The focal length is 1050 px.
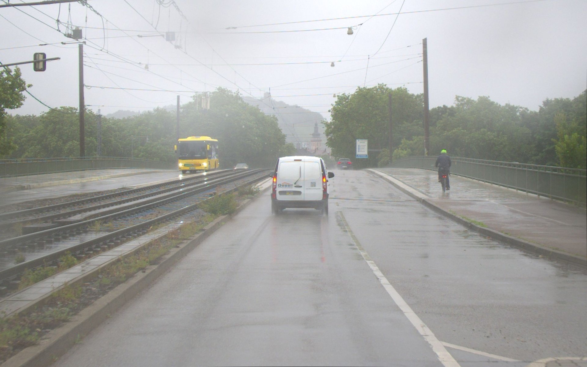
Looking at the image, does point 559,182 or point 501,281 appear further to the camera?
point 559,182

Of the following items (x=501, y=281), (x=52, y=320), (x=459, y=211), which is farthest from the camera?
(x=459, y=211)

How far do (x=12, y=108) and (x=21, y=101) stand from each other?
269 cm

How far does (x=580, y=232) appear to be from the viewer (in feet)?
72.4

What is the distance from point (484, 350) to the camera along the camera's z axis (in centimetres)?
894

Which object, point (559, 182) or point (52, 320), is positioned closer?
point (52, 320)

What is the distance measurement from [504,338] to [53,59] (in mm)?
37830

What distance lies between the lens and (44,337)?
27.7 ft

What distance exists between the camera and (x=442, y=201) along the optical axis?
119ft

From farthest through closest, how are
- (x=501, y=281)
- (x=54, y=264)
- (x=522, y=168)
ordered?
(x=522, y=168) > (x=501, y=281) > (x=54, y=264)

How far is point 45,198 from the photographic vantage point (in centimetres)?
3649

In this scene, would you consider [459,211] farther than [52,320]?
Yes

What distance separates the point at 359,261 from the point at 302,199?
47.9ft

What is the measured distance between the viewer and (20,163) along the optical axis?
233 feet

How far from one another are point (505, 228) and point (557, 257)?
18.9ft

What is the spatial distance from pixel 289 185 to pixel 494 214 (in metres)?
6.08

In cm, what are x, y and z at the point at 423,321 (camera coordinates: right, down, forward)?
(132, 140, 1040)

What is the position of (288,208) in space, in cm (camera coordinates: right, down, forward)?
(-10, 84, 3120)

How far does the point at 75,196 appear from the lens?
129 ft

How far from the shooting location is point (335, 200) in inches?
1215

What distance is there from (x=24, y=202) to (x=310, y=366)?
27128mm

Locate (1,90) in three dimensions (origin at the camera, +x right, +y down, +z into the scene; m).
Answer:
(-17.11, -5.24, 61.70)

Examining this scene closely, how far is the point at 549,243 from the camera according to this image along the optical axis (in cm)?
1928
